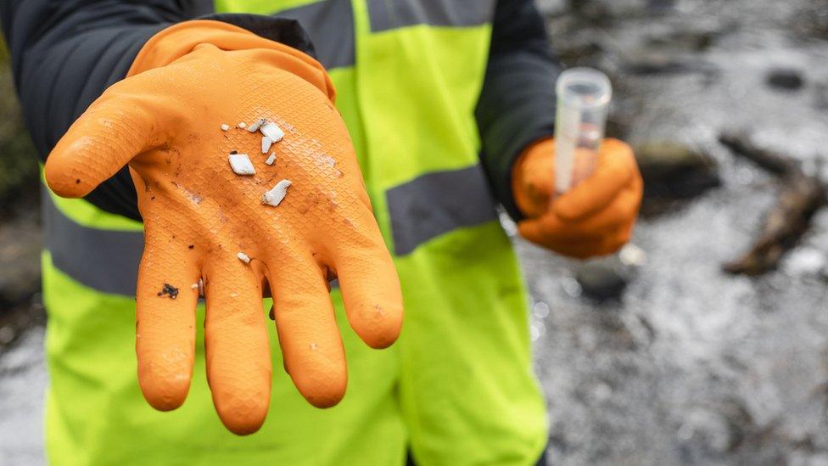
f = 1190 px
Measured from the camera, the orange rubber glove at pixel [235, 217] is 60.6 cm away.
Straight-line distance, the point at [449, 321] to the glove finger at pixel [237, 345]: 21.2 cm.
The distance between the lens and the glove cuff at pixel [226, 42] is 64.0 cm.
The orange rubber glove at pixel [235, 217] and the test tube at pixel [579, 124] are 31.4 cm apart.
